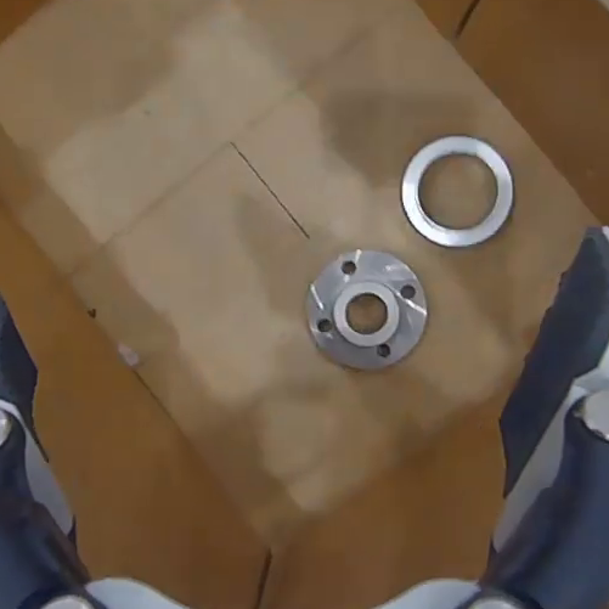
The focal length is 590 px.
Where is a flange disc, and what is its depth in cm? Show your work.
Position in the image: (367, 308)
Opposite edges: (308, 298), (427, 323)
Size in the image = √((427 − 308)² + (323 − 298)²) = 122 px
Actual size ≈ 5.7 cm
Distance = focal length × actual size ÷ size in the image = 590 × 5.7 ÷ 122 = 27.6 cm
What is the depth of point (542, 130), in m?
0.260
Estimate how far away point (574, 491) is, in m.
0.065
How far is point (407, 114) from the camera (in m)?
0.283
